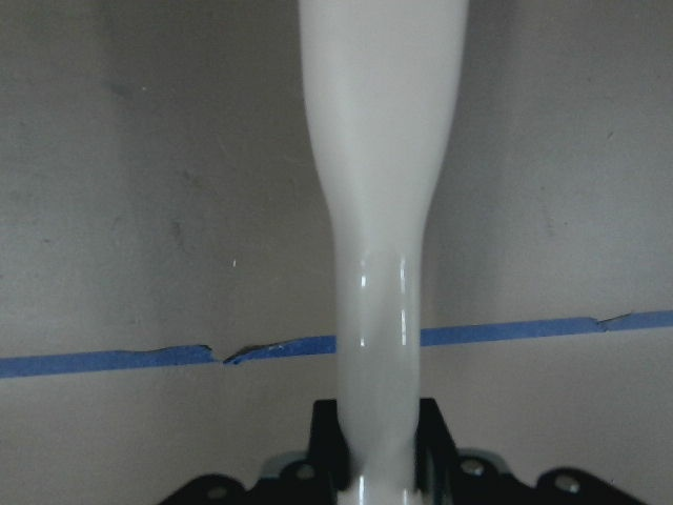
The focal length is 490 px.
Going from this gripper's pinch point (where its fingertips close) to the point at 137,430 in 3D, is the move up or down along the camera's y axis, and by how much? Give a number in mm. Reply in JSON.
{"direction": "down", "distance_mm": 27}

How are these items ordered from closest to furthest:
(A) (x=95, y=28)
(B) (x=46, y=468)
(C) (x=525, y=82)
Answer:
(A) (x=95, y=28)
(C) (x=525, y=82)
(B) (x=46, y=468)

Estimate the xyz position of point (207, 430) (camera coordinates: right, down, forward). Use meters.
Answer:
(-0.066, 0.089, 0.238)

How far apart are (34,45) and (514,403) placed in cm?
26.8

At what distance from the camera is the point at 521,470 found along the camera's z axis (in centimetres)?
28.4

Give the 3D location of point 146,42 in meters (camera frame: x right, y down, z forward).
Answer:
(-0.069, -0.072, 0.170)

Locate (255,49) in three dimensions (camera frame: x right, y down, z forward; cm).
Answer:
(-3.2, -7.2, 17.6)

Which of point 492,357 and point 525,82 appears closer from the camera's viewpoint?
point 525,82

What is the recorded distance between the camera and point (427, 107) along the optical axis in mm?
141

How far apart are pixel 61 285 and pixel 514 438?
24.2 cm

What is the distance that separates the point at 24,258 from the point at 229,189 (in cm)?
8.5

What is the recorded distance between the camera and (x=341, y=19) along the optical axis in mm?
130

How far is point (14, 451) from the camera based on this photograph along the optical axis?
226mm

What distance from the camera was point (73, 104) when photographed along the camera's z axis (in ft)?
0.57

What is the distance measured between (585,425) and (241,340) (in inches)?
7.95

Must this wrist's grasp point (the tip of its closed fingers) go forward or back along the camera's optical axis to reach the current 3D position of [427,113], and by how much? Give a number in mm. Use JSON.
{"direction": "back", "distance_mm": 19}

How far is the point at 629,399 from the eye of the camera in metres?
0.27

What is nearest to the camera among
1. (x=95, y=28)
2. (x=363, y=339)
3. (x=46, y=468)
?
(x=363, y=339)

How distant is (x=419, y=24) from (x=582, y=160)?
0.382 feet

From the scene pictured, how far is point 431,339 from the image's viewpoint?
0.777ft

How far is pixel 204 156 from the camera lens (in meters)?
0.19

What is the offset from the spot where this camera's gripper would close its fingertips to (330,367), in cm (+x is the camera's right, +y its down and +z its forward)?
(-1.7, -0.3, 7.5)

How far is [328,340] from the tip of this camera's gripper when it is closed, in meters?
0.07

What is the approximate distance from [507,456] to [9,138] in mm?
286

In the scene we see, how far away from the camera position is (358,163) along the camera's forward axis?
139 mm

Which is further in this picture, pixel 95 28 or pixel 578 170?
pixel 578 170

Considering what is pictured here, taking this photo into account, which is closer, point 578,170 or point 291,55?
point 291,55
